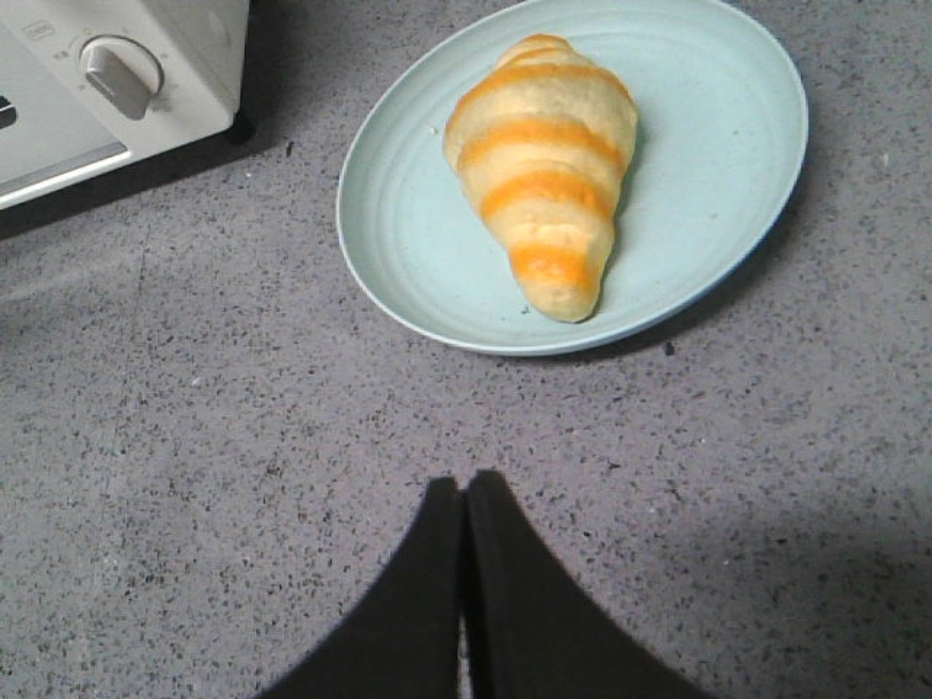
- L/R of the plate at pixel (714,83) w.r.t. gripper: Right
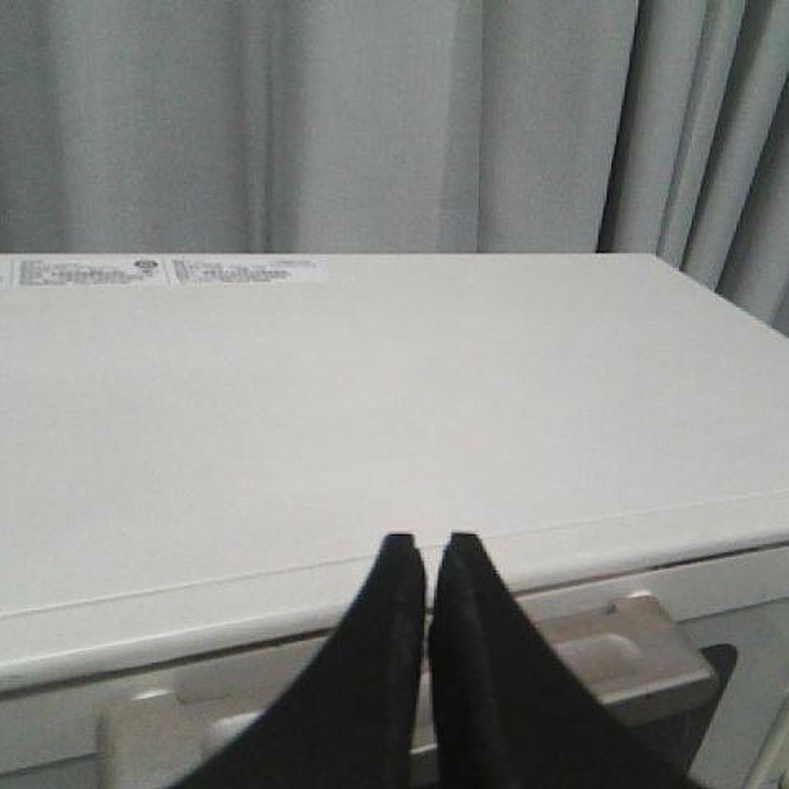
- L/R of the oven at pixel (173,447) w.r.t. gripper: Left
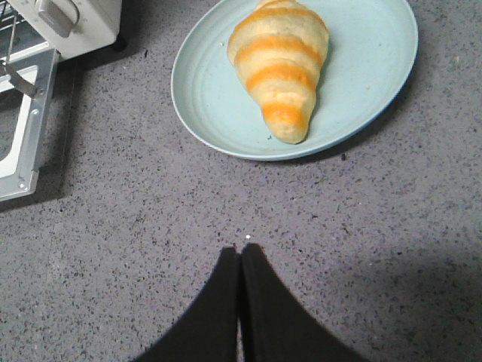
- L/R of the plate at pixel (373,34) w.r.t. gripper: Right
